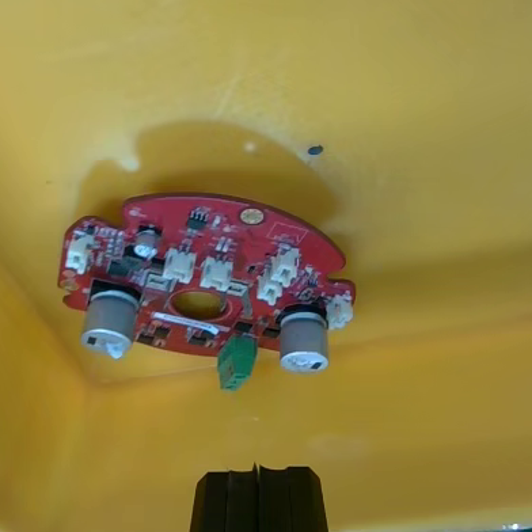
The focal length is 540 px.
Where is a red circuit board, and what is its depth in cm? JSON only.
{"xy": [253, 239], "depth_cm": 15.0}
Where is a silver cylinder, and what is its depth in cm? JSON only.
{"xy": [301, 342], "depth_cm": 16.8}
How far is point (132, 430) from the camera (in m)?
0.205
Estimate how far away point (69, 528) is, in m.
0.180
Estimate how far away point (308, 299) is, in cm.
17.1
